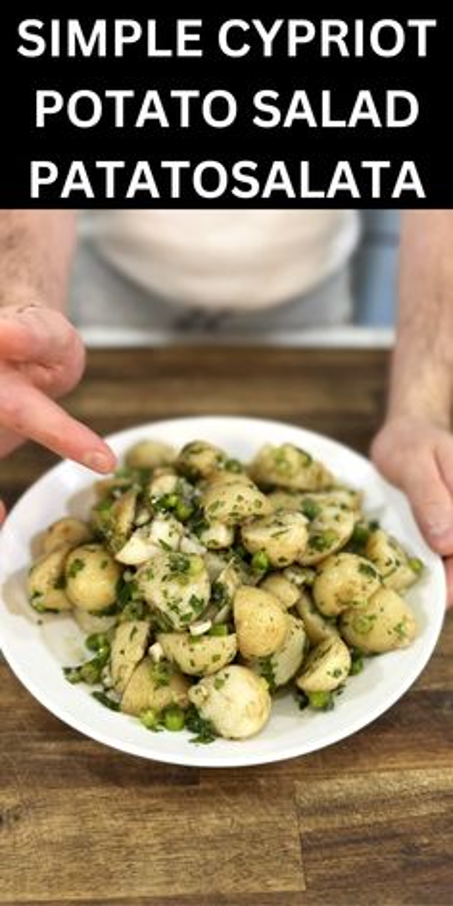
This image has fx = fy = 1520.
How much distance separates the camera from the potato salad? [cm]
approximately 87.1 cm
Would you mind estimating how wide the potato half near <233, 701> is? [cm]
approximately 4.4 cm
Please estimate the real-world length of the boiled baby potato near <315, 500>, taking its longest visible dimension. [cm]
approximately 5.7 cm
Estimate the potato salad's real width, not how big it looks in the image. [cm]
approximately 22.8 cm
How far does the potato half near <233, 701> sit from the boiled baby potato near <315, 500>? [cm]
approximately 16.9 cm
